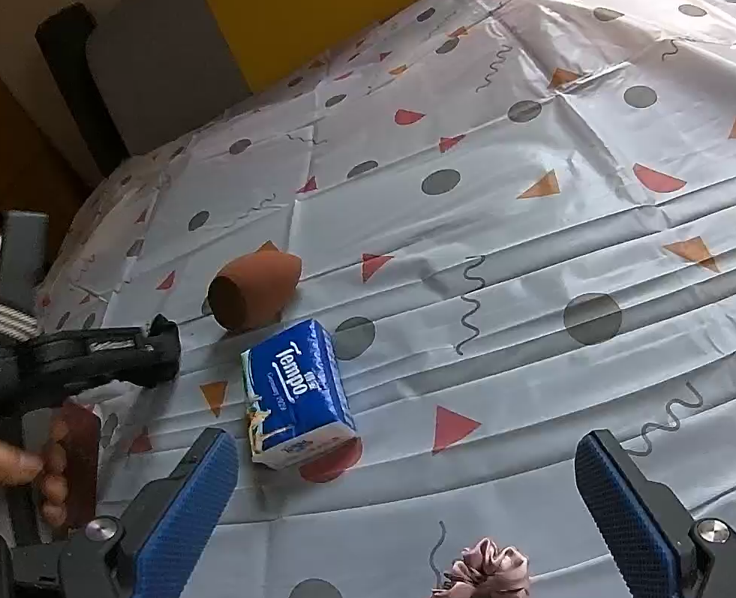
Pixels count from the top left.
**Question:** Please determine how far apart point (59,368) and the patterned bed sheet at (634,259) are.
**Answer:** It comes to 30.6 cm.

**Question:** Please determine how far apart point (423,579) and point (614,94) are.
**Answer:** It comes to 35.5 cm.

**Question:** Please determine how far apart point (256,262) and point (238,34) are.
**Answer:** It comes to 70.2 cm.

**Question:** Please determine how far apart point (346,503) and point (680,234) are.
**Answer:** It comes to 23.1 cm.

